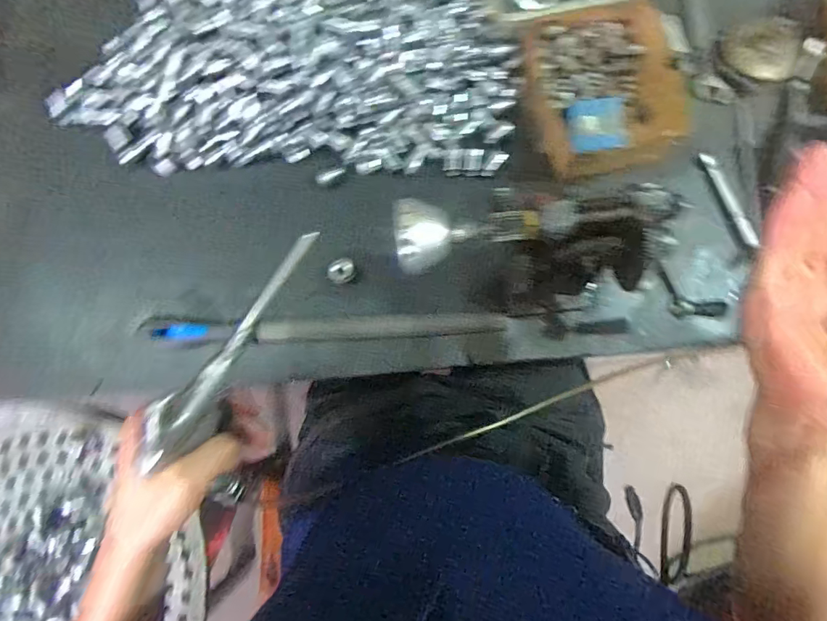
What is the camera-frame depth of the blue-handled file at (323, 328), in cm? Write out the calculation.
Edges: (141, 330), (504, 328)
Physical span across the line of sight ≈ 36.8 cm
Apparent span = √((504 − 141)² + (330 − 328)²) = 363 px
Focal length ≈ 470 px
Distance from the camera = focal length × physical span ÷ apparent span = 470 × 36.8 ÷ 363 = 47.6 cm
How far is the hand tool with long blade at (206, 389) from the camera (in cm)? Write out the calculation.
Edges: (319, 234), (142, 434)
Physical span across the line of sight ≈ 16.0 cm
Apparent span = √((319 − 142)² + (434 − 234)²) = 267 px
Distance from the camera = focal length × physical span ÷ apparent span = 470 × 16.0 ÷ 267 = 28.2 cm
